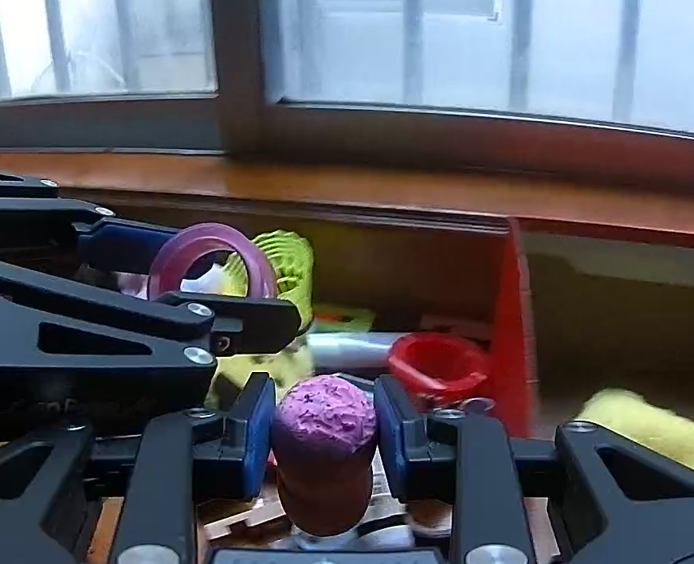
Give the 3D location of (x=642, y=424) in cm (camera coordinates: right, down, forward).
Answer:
(16.7, 8.2, 30.0)

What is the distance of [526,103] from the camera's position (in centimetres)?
60.5

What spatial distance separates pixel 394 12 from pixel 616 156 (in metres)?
0.282

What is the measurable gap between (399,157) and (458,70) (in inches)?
6.54

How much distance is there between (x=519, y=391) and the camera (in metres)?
0.248

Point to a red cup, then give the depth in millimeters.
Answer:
(435, 364), 411 millimeters

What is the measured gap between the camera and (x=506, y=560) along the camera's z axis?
0.197 feet

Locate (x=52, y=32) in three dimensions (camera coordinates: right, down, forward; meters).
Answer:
(-0.394, -0.331, 0.672)

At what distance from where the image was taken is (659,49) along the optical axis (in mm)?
535

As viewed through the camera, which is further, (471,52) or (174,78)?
(174,78)

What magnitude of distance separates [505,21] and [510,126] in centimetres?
16.7

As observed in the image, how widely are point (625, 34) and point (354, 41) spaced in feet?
0.974

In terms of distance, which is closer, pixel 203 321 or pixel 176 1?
pixel 203 321

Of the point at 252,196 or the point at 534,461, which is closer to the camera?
the point at 534,461

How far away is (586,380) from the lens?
39.8cm

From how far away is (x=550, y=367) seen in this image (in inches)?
16.17

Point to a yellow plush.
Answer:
(648,432)

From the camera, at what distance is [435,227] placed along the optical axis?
0.425 metres

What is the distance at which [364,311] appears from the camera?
46.0cm
